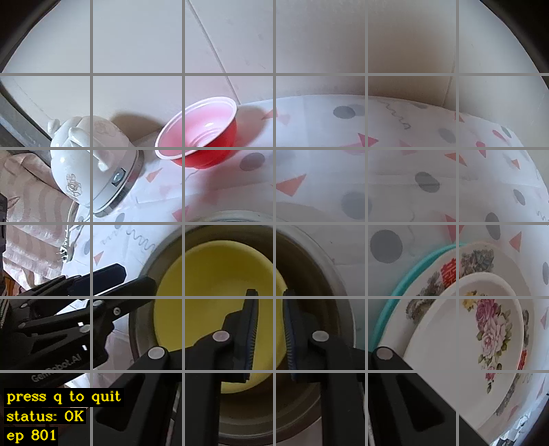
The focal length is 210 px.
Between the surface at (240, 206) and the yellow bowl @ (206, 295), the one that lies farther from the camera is the surface at (240, 206).
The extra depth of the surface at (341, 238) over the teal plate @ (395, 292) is 1.3 in.
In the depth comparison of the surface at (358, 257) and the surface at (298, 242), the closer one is the surface at (298, 242).
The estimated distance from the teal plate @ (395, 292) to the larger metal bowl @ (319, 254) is 2.8 in.
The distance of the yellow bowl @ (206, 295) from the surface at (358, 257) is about 4.7 in.
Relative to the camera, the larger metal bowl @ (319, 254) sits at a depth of 4.7 in.
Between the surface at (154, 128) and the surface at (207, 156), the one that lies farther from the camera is the surface at (154, 128).
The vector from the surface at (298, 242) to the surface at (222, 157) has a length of 6.1 in.
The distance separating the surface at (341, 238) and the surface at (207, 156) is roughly 6.1 in.
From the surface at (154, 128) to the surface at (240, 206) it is 10.6 in.
